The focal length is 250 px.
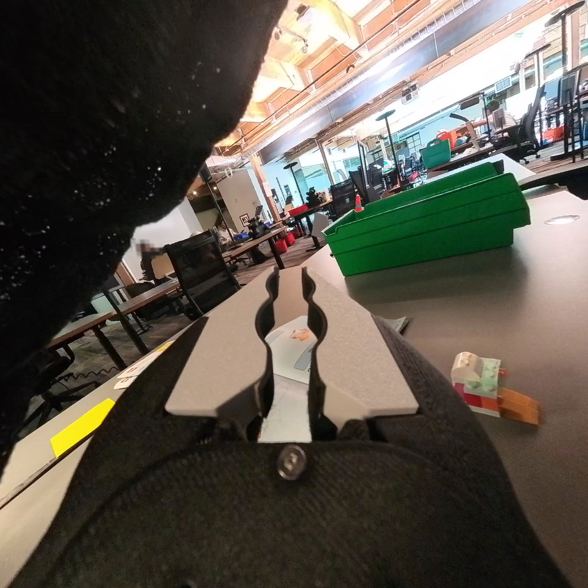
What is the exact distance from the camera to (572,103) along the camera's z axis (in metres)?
3.273

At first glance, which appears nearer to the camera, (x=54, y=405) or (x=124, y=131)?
(x=124, y=131)

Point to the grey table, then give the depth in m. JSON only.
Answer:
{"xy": [477, 302], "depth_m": 0.267}

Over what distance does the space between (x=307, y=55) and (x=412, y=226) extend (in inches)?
252.49

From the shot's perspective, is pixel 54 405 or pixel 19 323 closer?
pixel 19 323

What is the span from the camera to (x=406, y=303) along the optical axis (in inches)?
12.55

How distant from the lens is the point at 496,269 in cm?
31.4

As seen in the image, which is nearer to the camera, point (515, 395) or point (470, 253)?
point (515, 395)

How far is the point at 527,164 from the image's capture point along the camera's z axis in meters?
4.209

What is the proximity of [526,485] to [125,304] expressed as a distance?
2672mm

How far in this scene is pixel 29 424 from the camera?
2.200m

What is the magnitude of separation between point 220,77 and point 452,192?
0.361 m

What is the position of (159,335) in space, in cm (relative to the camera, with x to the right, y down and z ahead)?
(-191.9, 58.7, 351.7)

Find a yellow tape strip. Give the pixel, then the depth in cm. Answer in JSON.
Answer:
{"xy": [82, 426], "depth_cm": 34.9}

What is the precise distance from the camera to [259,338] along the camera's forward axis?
3.35 inches

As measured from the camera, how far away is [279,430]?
0.199 meters

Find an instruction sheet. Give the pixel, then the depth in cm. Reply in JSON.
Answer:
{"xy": [294, 348], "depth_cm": 29.8}

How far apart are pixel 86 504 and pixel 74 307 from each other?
0.267ft

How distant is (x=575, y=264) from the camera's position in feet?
0.866

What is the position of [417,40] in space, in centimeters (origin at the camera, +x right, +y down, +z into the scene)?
(213.4, -437.6, 426.0)
